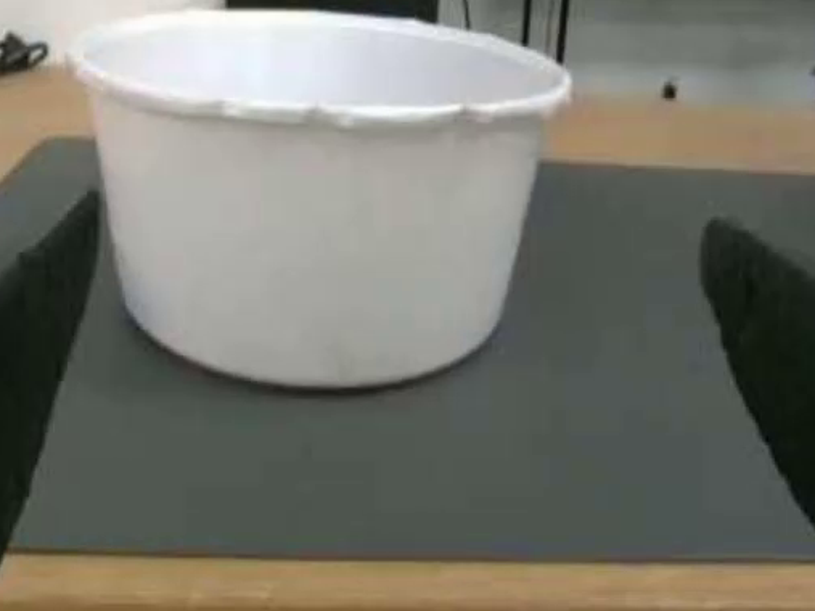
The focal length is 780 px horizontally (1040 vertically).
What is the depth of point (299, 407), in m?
0.328
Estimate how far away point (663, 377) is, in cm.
37.0
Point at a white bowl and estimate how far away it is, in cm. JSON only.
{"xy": [317, 192], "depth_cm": 28.9}
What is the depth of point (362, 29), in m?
0.472
